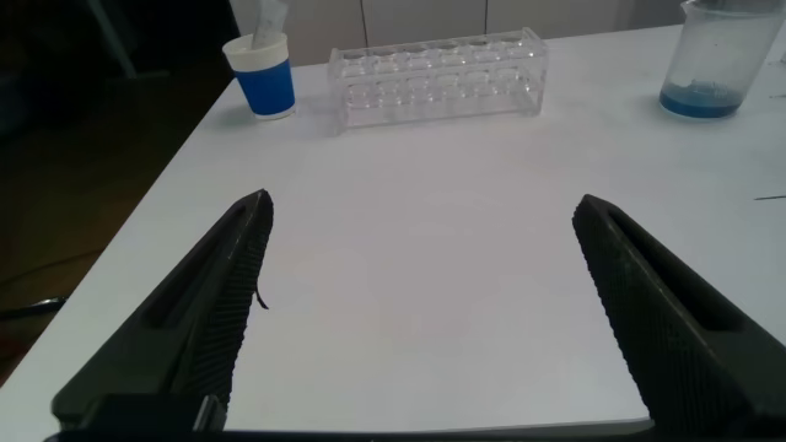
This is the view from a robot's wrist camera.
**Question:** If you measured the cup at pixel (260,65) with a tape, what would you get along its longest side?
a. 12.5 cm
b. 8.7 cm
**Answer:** b

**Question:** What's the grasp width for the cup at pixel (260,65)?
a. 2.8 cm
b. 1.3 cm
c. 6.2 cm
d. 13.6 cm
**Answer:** c

